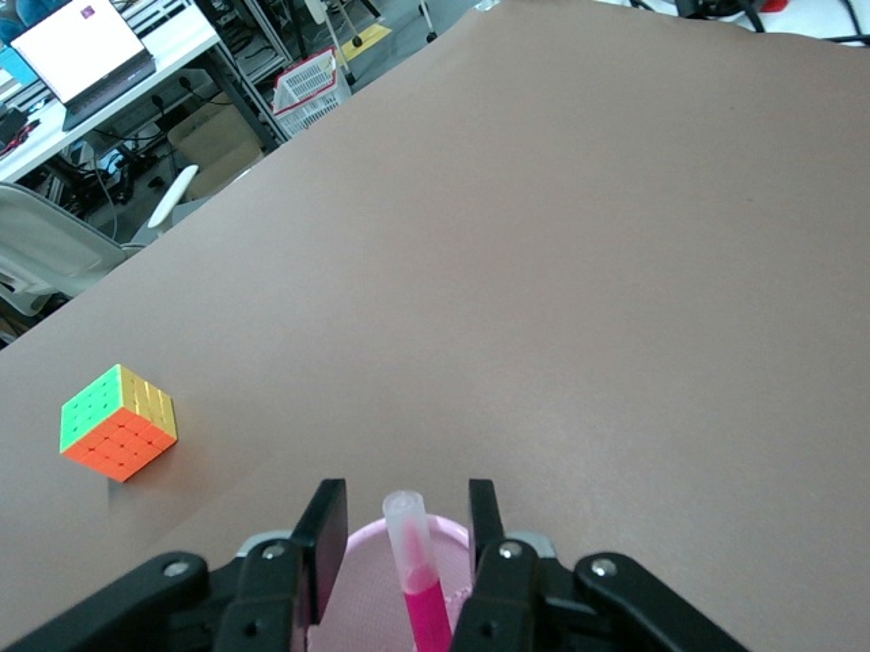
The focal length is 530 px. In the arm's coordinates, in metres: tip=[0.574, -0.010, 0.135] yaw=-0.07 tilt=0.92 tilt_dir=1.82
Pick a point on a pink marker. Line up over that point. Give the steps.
Pink marker: at (420, 586)
Going straight down, the gripper lands at: (526, 632)
Gap right in the image ~ -0.011 m
Gap up in the image ~ -0.005 m, ignoring height (the point only appears above the landing spot because of the viewpoint)
Image right, in the arm's axes = (cos(yaw), sin(yaw)) = (cos(-0.07), sin(-0.07)) = (0.998, -0.070)
Image up, in the arm's axes = (-sin(yaw), cos(yaw)) = (0.070, 0.998)
Move = gap right * image right + gap up * image up = -0.011 * (0.998, -0.070) + (-0.005) * (0.070, 0.998) = (-0.011, -0.004) m
Target = tip + move = (0.574, -0.010) + (-0.011, -0.004) = (0.563, -0.014) m
Length of the move = sqrt((-0.011)**2 + (-0.004)**2) = 0.012 m
Lined up already (within 0.02 m)? 0.012 < 0.02, so yes
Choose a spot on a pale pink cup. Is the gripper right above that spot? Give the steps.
Pale pink cup: at (362, 587)
Going straight down, the gripper lands at: (526, 632)
Gap right in the image ~ -0.050 m
Gap up in the image ~ 0.007 m
Image right, in the arm's axes = (cos(yaw), sin(yaw)) = (cos(-0.07), sin(-0.07)) = (0.998, -0.070)
Image up, in the arm's axes = (-sin(yaw), cos(yaw)) = (0.070, 0.998)
Move = gap right * image right + gap up * image up = -0.050 * (0.998, -0.070) + 0.007 * (0.070, 0.998) = (-0.049, 0.010) m
Target = tip + move = (0.574, -0.010) + (-0.049, 0.010) = (0.525, 0.000) m
Length of the move = sqrt((-0.049)**2 + 0.010**2) = 0.050 m
Lined up (within 0.02 m)? 0.050 >= 0.02, so no
